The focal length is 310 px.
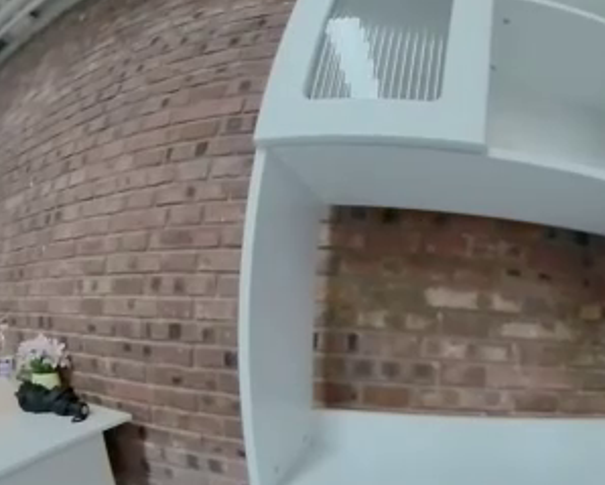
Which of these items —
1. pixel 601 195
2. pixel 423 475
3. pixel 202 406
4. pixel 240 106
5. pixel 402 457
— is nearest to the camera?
pixel 601 195

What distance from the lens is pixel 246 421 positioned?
0.408 meters

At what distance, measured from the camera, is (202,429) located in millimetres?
775

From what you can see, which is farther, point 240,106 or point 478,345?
point 240,106

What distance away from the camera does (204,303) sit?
2.706ft

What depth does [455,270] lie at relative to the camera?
61.6cm

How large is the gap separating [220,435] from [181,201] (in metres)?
0.613

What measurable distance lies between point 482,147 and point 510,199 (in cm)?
18.8

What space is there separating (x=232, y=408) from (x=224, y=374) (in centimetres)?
8.9

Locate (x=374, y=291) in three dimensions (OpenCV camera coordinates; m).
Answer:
(0.153, 0.103, 0.671)

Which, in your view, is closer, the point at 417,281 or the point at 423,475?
the point at 423,475

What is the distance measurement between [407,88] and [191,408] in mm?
859

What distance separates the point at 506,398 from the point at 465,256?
0.349 meters

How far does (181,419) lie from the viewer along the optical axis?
2.642ft

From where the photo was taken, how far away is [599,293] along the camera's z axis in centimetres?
47.9

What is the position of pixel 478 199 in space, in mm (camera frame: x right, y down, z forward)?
(305, -95, 513)

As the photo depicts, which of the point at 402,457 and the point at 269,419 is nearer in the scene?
the point at 269,419

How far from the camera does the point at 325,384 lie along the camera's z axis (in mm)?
670

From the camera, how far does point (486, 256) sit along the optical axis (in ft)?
1.963

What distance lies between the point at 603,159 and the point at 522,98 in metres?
0.234

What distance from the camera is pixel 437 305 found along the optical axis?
0.615 m

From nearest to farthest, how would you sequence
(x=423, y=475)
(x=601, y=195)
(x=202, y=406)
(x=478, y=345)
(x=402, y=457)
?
(x=601, y=195)
(x=423, y=475)
(x=402, y=457)
(x=478, y=345)
(x=202, y=406)

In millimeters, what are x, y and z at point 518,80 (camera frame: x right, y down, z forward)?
(421, -402, 573)
